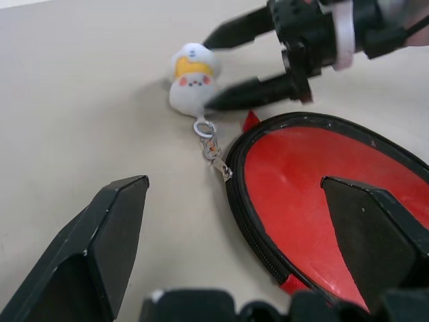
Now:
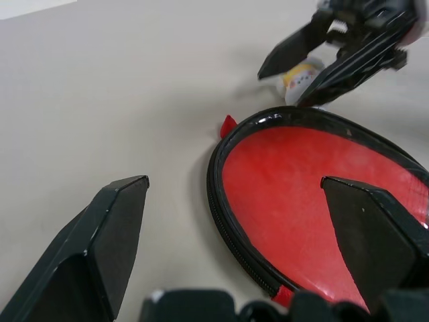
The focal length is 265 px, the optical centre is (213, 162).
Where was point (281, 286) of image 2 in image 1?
[290, 275]
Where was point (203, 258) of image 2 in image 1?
[219, 240]
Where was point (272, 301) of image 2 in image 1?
[280, 288]
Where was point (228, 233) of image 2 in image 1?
[245, 219]
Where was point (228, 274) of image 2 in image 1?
[241, 257]
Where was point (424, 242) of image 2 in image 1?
on the gripper
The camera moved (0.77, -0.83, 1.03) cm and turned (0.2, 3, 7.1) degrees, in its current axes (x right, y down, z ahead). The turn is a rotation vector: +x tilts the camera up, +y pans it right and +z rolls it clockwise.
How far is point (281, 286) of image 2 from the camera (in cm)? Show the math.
Same point in image 1: (290, 275)
Lens distortion: small
Without the rotation = (290, 275) rotated by (-0.2, -3, -7.1) degrees = (288, 265)
Shift in y = 265 - 286 = -21 px
Pixels from centre = 265 - 162 = 103 px
Depth = (focal length * move down - pixels from centre * move ahead) / shift = (265 * (-0.83) - 103 * 1.03) / (-21) = (-219.95 - 106.09) / (-21) = -326.04 / (-21) = 15.5 cm
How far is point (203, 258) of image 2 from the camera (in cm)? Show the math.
Same point in image 1: (219, 240)
Lens distortion: small
Without the rotation = (219, 240) rotated by (-0.2, -3, -7.1) degrees = (215, 240)
Shift in y = 240 - 258 = -18 px
Pixels from centre = 240 - 162 = 78 px
Depth = (focal length * move down - pixels from centre * move ahead) / shift = (265 * (-0.83) - 78 * 1.03) / (-18) = (-219.95 - 80.34) / (-18) = -300.29 / (-18) = 16.7 cm
